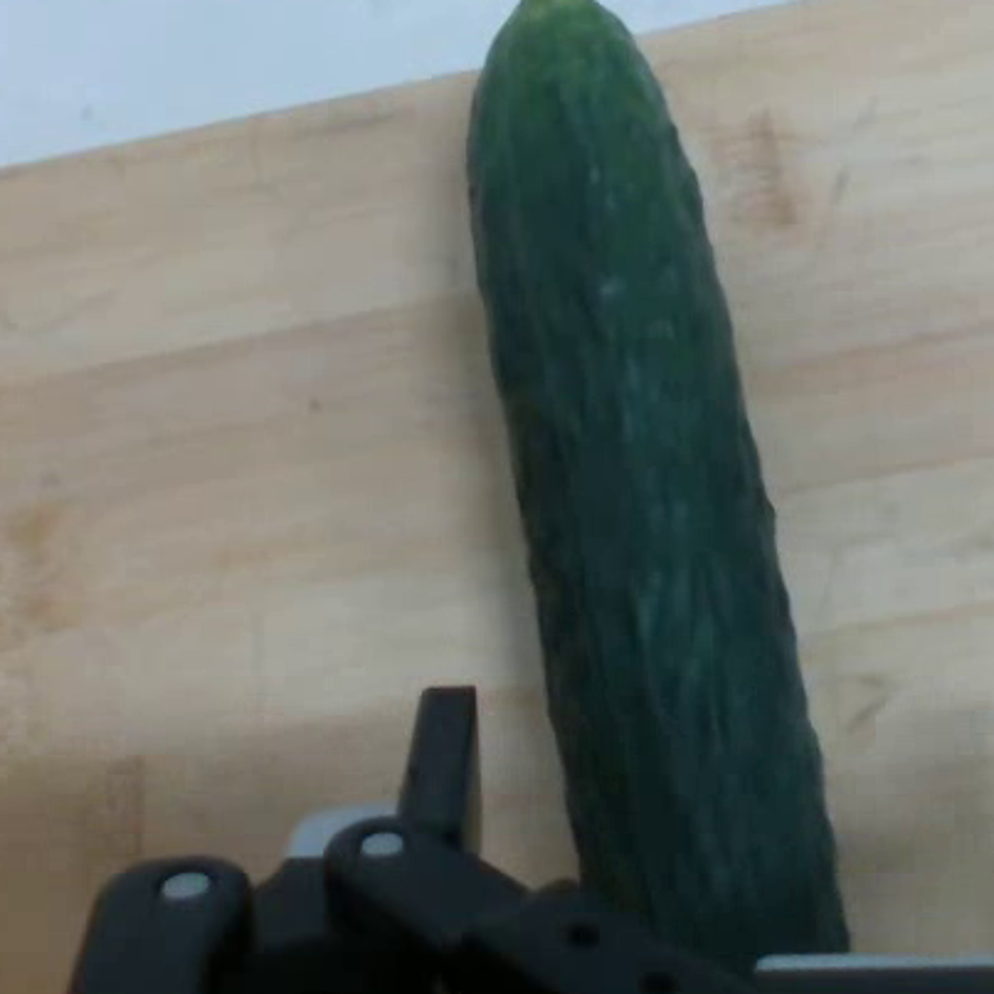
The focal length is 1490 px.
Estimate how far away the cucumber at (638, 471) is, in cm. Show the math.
True span ~ 3.4 cm
Edge pixels: (519, 495), (756, 449)
Apparent span = sqrt((756 - 519)**2 + (495 - 449)**2) = 241 px
Depth = focal length * true span / apparent span = 1490 * 3.4 / 241 = 21.0 cm
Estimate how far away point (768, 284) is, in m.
0.25
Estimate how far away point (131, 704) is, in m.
0.24
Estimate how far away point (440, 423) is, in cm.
24.8
